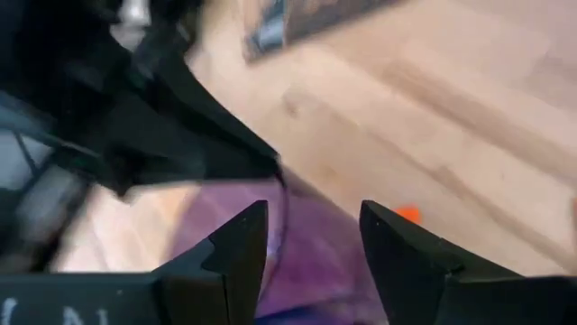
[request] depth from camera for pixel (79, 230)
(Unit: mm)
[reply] 477 mm.
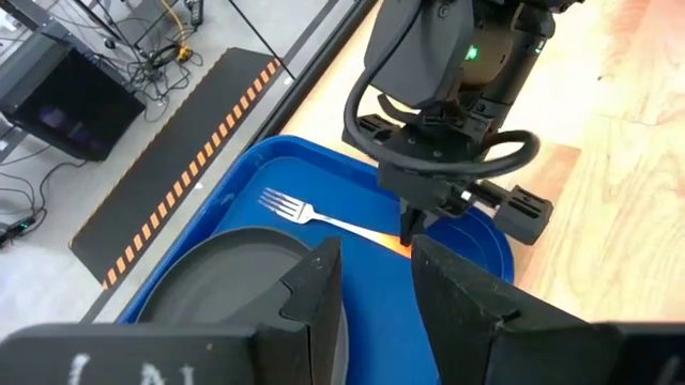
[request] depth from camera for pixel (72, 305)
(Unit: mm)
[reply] 1800 mm.
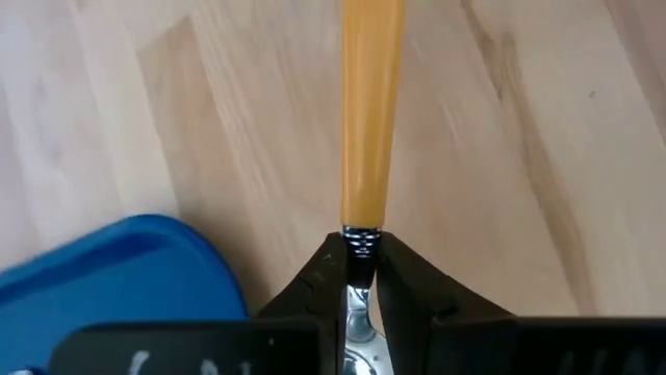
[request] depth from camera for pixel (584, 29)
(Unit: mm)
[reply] 134 mm.
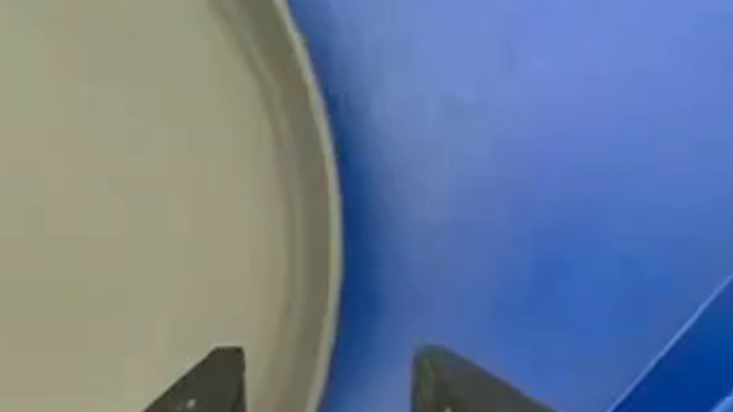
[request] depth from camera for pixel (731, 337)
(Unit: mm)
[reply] 202 mm.
